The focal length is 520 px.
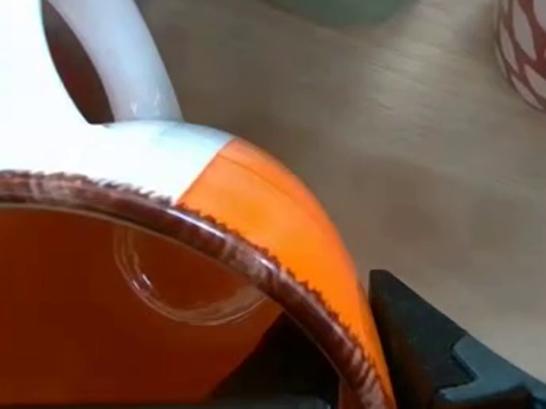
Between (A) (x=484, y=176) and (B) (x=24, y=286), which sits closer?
(B) (x=24, y=286)

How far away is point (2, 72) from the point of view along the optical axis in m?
0.07

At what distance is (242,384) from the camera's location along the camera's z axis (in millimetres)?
62

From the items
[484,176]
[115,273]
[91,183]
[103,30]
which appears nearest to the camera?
[91,183]

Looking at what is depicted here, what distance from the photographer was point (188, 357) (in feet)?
0.42

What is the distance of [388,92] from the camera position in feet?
0.56

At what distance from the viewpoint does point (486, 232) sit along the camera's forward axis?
16.8 centimetres

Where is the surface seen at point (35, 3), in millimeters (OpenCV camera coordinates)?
(-35, -30, 78)

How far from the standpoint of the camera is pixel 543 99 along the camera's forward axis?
13.8 centimetres

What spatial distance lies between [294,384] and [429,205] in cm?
12.1

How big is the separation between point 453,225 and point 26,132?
137 millimetres

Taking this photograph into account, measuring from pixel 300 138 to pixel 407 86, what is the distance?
0.04 m

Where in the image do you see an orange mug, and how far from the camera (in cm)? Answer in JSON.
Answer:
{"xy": [23, 316], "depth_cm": 11.7}

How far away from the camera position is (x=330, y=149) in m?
0.17

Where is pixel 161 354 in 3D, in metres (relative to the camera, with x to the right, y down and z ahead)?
(-0.028, 0.037, 0.129)

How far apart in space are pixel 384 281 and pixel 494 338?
9.2 cm

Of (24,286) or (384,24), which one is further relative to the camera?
(384,24)

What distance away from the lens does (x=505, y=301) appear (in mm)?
167
